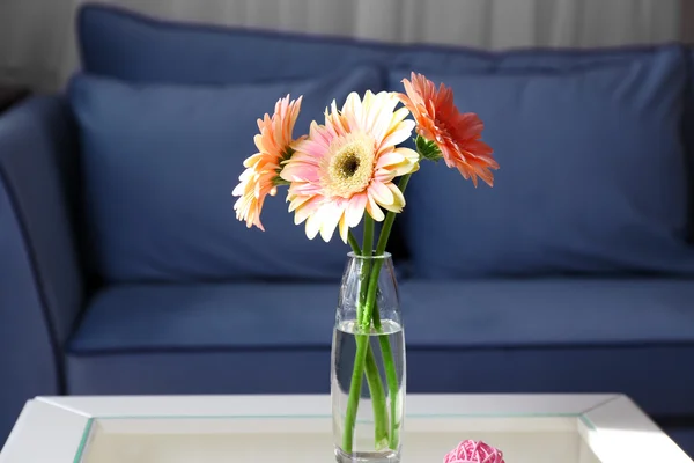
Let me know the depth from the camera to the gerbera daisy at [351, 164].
38.7 in

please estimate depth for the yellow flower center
38.7 in

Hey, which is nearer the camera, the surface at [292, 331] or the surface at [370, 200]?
the surface at [370, 200]

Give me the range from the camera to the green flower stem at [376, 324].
40.6 in

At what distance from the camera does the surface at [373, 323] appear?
40.5 in

